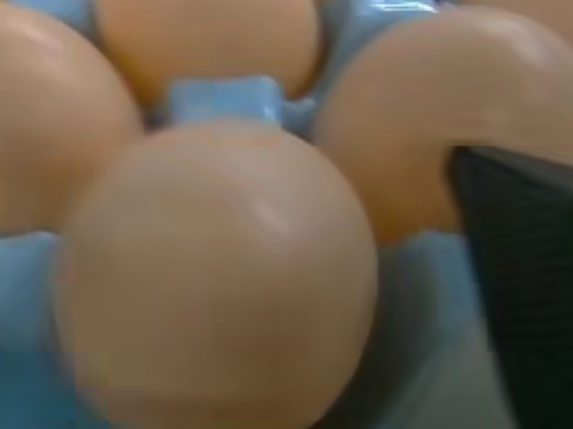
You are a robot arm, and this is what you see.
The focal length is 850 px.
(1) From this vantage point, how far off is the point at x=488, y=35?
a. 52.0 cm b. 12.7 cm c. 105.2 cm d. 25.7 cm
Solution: b
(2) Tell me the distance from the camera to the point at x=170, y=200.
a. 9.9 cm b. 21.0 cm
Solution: a
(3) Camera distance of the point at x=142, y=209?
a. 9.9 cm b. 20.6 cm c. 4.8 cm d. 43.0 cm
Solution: a
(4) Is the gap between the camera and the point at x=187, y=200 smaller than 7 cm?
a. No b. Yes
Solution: a
